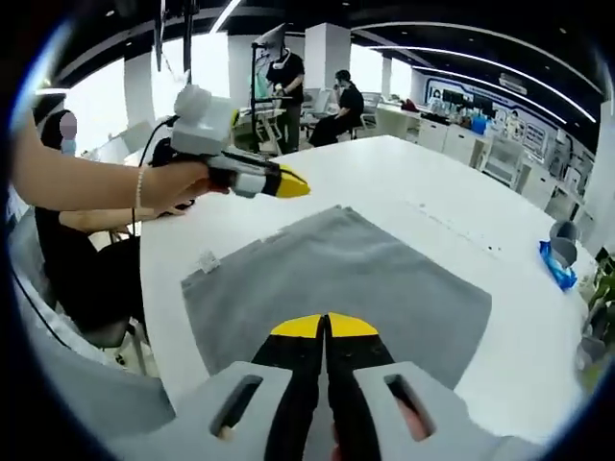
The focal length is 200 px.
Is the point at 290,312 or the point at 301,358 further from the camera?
the point at 290,312

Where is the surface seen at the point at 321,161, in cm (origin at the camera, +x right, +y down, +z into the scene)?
(1.0, -20.6, 64.9)

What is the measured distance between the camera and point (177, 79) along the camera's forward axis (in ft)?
7.62

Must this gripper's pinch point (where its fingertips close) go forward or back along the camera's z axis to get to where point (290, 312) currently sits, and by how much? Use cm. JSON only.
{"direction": "forward", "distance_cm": 11.2}

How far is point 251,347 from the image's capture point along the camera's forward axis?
19.8 centimetres

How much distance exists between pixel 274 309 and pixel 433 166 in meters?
0.75

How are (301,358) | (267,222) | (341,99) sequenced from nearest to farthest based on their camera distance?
1. (301,358)
2. (267,222)
3. (341,99)

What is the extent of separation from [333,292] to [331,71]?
4691 mm

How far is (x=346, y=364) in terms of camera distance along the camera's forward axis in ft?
0.21

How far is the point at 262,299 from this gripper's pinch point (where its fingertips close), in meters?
0.16

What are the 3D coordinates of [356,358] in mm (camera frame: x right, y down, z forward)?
(15, 54, 68)

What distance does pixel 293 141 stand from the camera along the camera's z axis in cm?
233.0

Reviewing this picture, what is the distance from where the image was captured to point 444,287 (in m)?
0.26

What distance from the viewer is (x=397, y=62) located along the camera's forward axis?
4.52 metres

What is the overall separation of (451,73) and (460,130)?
471.5 cm

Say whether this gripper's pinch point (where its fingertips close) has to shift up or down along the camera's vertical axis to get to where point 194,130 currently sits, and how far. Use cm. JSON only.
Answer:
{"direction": "up", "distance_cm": 15.2}

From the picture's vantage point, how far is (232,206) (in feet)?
1.42

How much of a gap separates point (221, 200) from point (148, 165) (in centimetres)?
29.3

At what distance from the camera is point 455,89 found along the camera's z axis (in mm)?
4339

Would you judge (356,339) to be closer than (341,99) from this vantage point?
Yes

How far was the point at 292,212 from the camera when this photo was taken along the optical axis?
1.364 feet

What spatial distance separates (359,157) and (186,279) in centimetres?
64.2

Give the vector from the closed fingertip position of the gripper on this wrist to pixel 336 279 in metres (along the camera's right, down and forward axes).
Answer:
(0.015, 0.025, 0.156)

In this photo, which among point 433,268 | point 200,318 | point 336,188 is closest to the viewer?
point 200,318

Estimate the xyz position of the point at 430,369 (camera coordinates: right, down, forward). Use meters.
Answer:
(0.134, 0.173, 0.168)

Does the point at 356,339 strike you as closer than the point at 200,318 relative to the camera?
Yes

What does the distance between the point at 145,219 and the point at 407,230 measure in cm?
61.6
